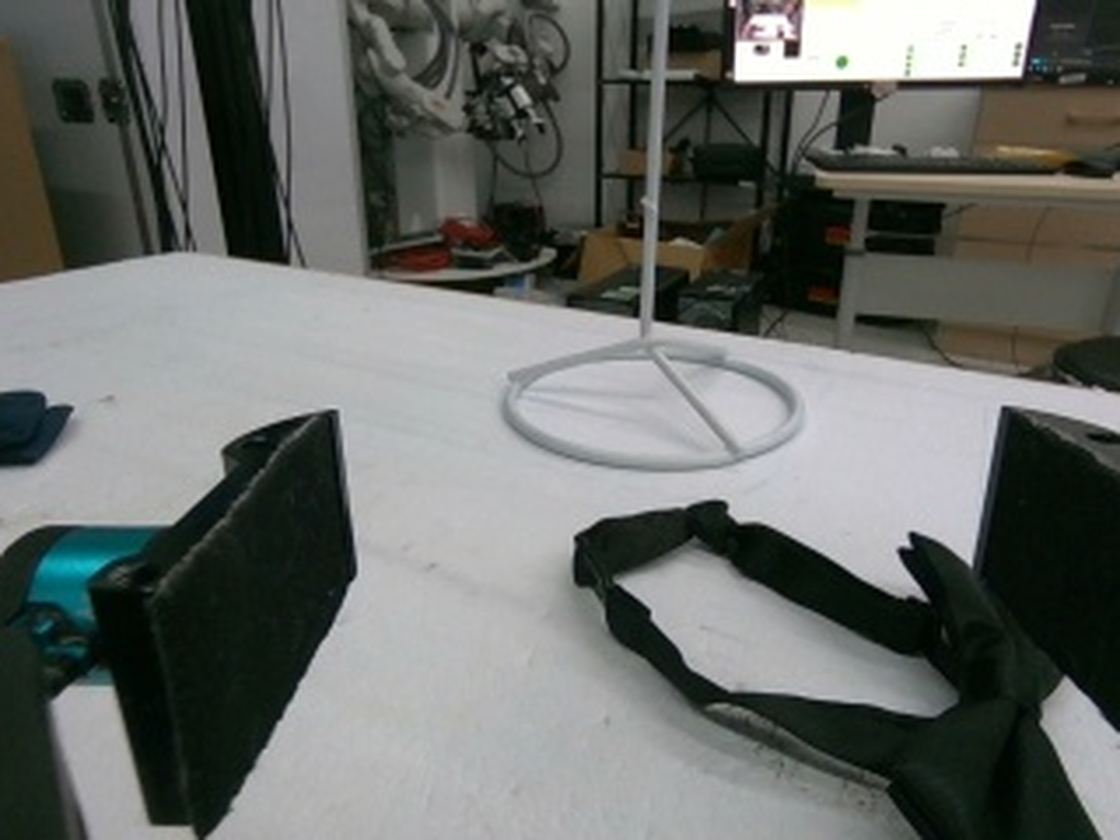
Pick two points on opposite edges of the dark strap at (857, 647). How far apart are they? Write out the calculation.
Real size ~ 12.4 cm
Edge pixels: (630, 518), (1059, 762)
Size in the image = sqrt((1059 - 630)**2 + (762 - 518)**2) = 494 px
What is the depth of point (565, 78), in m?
3.386
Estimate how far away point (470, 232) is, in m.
3.027
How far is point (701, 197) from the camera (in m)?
3.144
